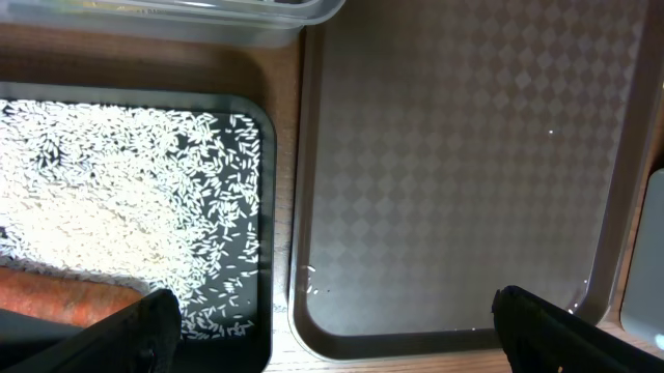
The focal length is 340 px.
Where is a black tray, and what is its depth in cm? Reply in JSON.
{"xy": [480, 102], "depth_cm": 26.4}
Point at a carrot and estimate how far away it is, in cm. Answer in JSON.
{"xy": [63, 300], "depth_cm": 20.6}
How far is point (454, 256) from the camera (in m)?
0.28
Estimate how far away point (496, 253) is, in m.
0.29
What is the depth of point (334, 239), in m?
0.26
